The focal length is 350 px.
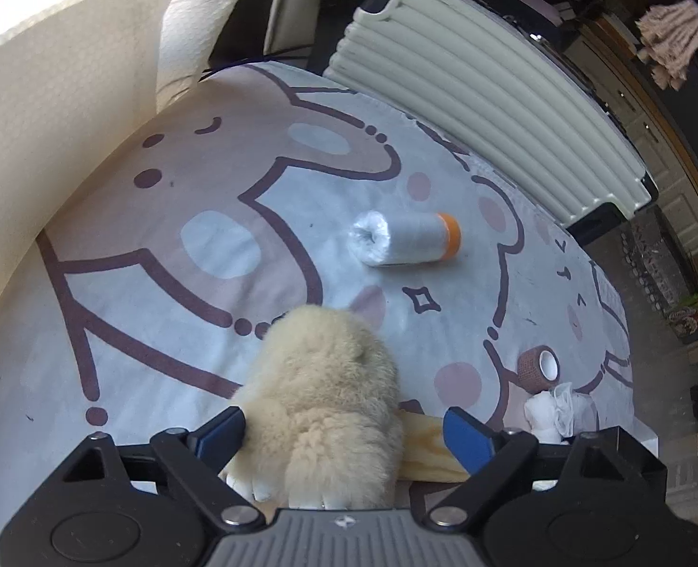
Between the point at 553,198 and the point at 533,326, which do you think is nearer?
the point at 533,326

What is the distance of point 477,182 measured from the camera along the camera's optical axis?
409mm

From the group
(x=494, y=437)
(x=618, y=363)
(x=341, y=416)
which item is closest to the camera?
(x=494, y=437)

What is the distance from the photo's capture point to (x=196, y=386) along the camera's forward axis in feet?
0.625

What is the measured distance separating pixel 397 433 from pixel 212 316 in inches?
5.35

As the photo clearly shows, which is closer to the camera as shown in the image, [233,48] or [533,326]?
[533,326]

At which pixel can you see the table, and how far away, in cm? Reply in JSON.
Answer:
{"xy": [165, 249], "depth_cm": 22.5}

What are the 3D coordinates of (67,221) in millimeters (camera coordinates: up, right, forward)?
(57, -219, 211)

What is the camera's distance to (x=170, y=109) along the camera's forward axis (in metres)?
0.299

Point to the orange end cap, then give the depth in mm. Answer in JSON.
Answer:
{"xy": [451, 235], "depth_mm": 286}

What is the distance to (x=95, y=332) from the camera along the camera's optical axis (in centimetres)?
18.1

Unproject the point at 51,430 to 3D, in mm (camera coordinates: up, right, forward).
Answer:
(-80, -178, 141)

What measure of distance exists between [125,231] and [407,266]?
0.747ft

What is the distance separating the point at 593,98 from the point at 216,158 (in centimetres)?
49.2

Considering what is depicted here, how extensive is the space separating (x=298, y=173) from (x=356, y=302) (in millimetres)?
131

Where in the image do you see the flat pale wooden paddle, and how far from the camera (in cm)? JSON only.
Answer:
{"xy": [433, 450], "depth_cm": 20.5}

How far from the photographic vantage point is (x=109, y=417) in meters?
0.162

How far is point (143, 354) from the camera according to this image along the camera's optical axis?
0.614 ft

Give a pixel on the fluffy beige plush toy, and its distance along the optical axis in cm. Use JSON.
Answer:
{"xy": [325, 401], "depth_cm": 14.6}

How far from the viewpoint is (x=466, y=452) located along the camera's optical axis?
0.111m

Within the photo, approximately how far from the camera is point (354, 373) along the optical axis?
157 mm
